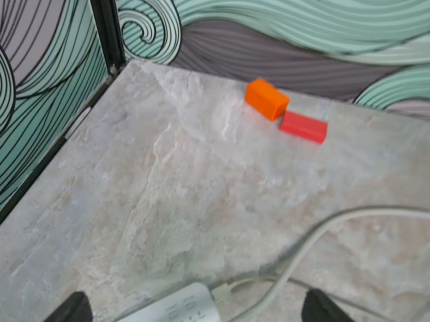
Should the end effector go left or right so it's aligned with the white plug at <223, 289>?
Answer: right
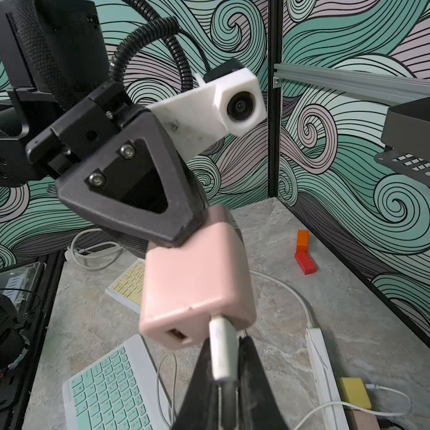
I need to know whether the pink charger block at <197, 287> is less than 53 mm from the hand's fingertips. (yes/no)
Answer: yes
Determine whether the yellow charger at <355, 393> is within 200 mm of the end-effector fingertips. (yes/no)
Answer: no
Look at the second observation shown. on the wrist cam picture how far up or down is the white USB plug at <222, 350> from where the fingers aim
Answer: up 16 mm
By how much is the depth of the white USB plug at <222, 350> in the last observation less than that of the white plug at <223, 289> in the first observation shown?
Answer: 154 mm
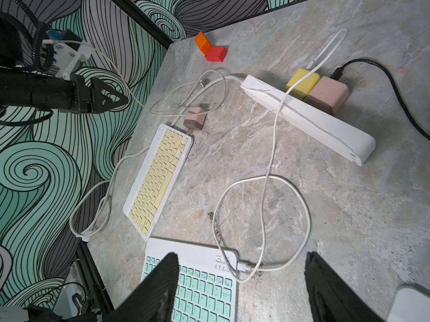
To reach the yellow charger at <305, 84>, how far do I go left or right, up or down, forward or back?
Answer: right 95 mm; up 61 mm; forward 221 mm
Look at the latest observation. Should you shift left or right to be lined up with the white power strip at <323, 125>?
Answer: right
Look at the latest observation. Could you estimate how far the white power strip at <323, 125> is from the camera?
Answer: 215 mm
